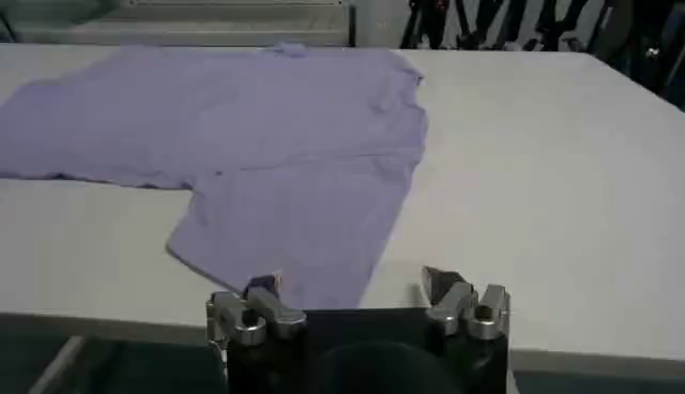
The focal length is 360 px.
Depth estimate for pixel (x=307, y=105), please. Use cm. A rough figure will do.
47 centimetres.
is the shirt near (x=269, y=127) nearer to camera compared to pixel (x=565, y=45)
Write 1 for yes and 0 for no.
1
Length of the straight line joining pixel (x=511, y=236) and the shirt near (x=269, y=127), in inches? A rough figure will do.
11 inches.
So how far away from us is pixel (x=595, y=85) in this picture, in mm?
521 millimetres.
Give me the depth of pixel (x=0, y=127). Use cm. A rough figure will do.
43 centimetres.
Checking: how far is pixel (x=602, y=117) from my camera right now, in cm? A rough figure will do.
44 centimetres.
